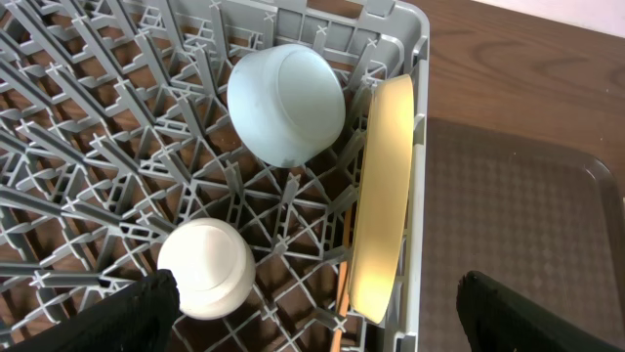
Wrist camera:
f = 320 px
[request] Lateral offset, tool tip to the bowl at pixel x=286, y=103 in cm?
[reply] Left 2.3cm
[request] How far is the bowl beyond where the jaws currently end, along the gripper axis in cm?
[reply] 19.1cm
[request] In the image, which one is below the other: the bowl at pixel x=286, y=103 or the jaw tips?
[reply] The jaw tips
